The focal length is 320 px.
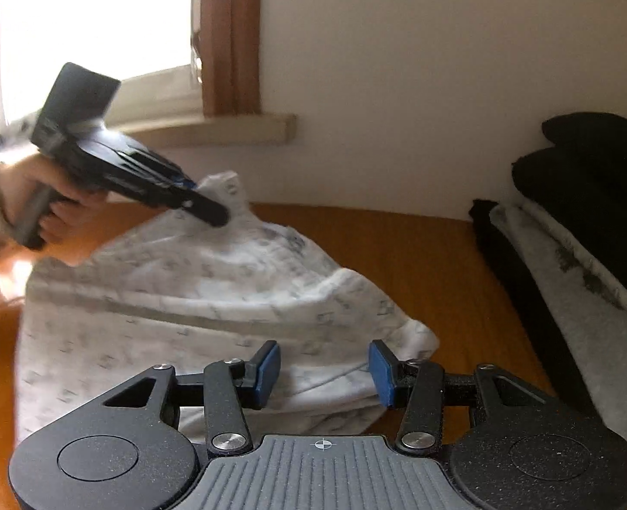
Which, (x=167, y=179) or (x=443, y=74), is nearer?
(x=167, y=179)

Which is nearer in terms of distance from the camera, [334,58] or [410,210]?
[334,58]

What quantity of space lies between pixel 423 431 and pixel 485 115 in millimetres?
347

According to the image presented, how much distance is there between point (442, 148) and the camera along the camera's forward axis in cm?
32.5

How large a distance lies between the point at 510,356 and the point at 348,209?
10.00 inches

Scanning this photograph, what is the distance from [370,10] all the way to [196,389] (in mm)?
366

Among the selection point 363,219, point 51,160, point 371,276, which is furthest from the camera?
point 363,219

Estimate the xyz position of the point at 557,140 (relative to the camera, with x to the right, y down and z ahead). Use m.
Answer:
(0.279, -0.134, 0.274)

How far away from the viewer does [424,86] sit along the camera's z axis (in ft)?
0.974

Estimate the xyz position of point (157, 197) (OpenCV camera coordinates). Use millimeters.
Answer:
(-114, -43, 213)

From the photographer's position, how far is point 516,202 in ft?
1.122

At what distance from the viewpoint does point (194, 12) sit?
0.348 metres

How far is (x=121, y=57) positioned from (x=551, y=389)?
27.07 inches

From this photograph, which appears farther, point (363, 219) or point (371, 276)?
point (363, 219)

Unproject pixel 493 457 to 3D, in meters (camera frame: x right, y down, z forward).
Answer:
(0.034, 0.038, 0.045)

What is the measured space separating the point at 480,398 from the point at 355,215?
0.320 metres

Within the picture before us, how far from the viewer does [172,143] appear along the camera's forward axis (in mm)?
353

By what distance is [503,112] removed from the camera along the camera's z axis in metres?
0.287

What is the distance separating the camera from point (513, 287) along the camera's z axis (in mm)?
257

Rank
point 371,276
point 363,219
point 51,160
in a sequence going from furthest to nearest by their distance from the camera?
point 363,219 → point 371,276 → point 51,160

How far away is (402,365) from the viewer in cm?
9.4

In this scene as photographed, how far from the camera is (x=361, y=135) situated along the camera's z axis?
1.109ft

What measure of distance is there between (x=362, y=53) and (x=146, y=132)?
27.3 cm
